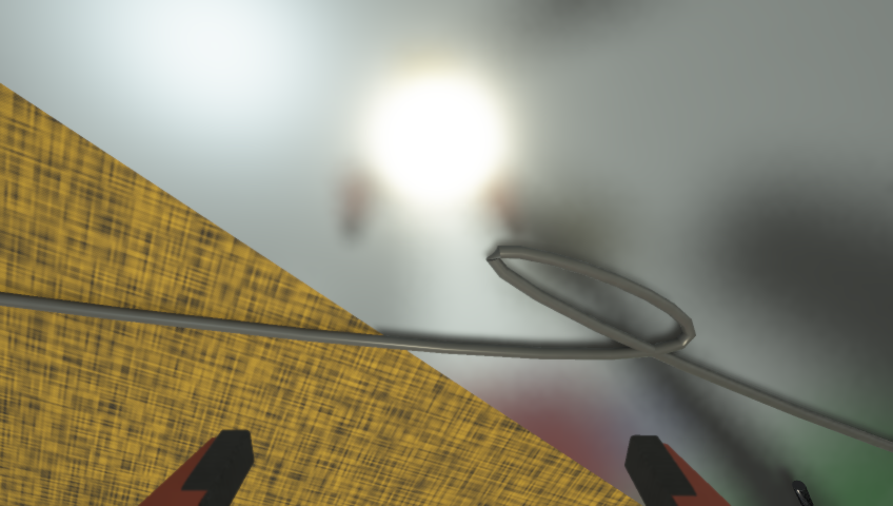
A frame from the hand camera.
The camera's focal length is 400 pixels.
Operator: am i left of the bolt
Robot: yes
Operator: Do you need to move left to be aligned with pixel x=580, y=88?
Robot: no
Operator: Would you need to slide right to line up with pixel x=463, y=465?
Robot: yes
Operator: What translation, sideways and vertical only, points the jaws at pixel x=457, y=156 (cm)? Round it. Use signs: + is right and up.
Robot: [+1, +6]
